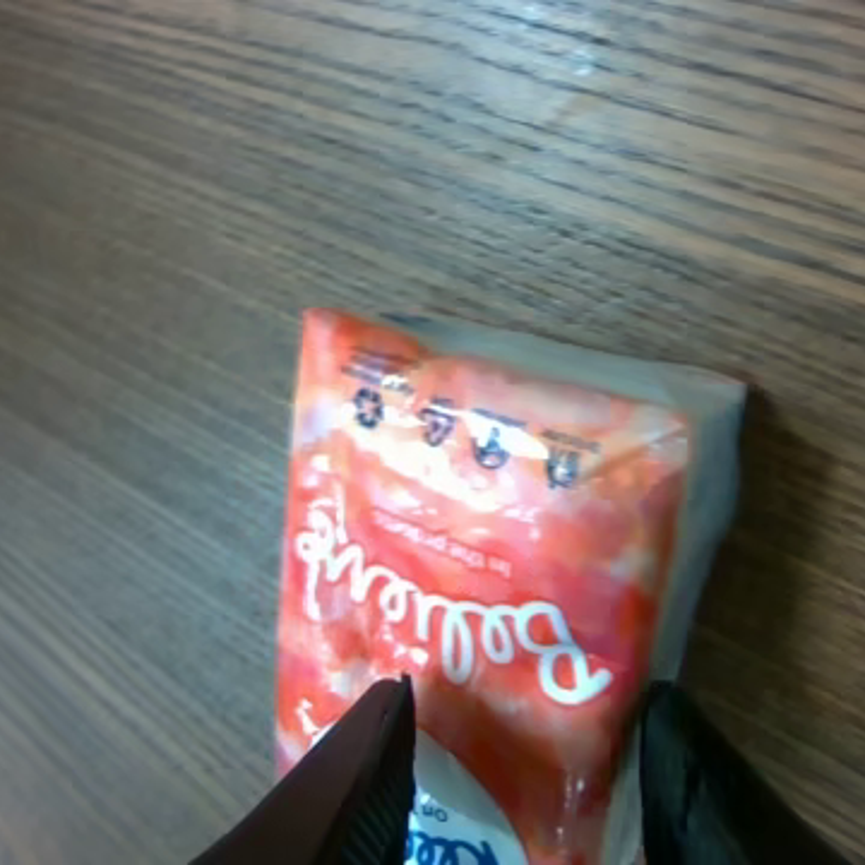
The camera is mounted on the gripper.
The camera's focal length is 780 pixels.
Looking at the wrist camera feed, what's the up/down separation between the red packet located at [515, 467] and the gripper's pointing line? Roughly is fine. Reply in plain English.
In the tool frame, the red packet located at [515, 467]'s up/down displacement from the approach line is 3 cm up.
